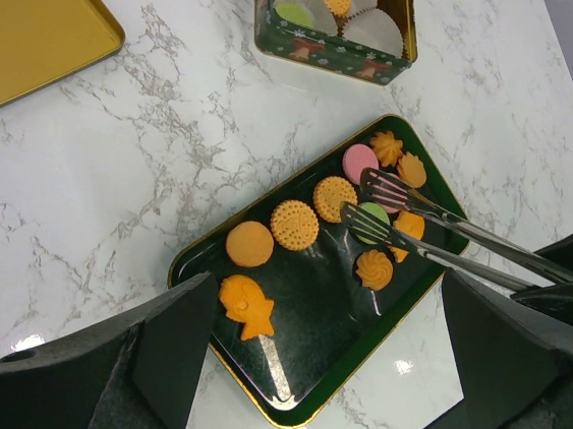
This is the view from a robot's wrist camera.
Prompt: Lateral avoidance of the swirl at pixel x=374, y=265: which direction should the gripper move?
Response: Left.

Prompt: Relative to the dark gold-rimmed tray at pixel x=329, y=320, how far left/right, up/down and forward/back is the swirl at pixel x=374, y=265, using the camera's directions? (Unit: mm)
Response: 46 mm to the right, 52 mm up, 20 mm forward.

